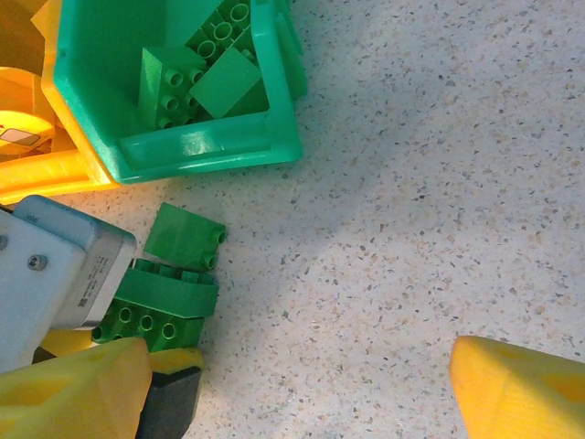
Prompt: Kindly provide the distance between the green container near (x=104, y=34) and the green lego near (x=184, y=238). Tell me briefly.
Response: Roughly 0.130 m in a straight line.

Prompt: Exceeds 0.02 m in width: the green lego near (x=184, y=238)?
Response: yes

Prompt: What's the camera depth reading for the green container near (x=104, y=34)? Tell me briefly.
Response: About 0.210 m from the camera.

